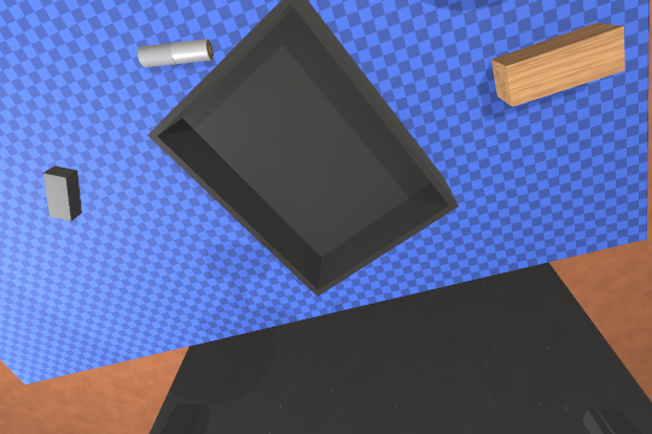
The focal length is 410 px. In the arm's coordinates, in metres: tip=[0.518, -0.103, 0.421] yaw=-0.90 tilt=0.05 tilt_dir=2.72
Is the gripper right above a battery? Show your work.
Battery: pixel (175, 53)
Spot straight below the gripper: (364, 114)
Error right in the picture ≈ -0.172 m
Error up in the picture ≈ 0.056 m
Picture right, in the arm's axes = (cos(yaw), sin(yaw)) = (cos(-0.90), sin(-0.90)) = (0.622, -0.783)
Picture up, in the arm's axes = (-sin(yaw), cos(yaw)) = (0.783, 0.622)
Move = error right × picture right + error up × picture up = -0.172 × (0.622, -0.783) + 0.056 × (0.783, 0.622) = (-0.063, 0.170) m
New position = tip + move = (0.518, -0.103) + (-0.063, 0.170) = (0.455, 0.067) m
Distance to move = √((-0.063)² + 0.170²) = 0.181 m
Lined up (within 0.02 m)? 0.181 ≥ 0.02, so no
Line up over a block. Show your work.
Block: pixel (559, 63)
Spot straight below the gripper: (364, 114)
Error right in the picture ≈ 0.156 m
Error up in the picture ≈ 0.055 m
Picture right, in the arm's axes = (cos(yaw), sin(yaw)) = (cos(-0.90), sin(-0.90)) = (0.622, -0.783)
Picture up, in the arm's axes = (-sin(yaw), cos(yaw)) = (0.783, 0.622)
Move = error right × picture right + error up × picture up = 0.156 × (0.622, -0.783) + 0.055 × (0.783, 0.622) = (0.140, -0.088) m
New position = tip + move = (0.518, -0.103) + (0.140, -0.088) = (0.658, -0.191) m
Distance to move = √(0.140² + (-0.088)²) = 0.165 m
Lined up to begin with (within 0.02 m)? 0.165 ≥ 0.02, so no
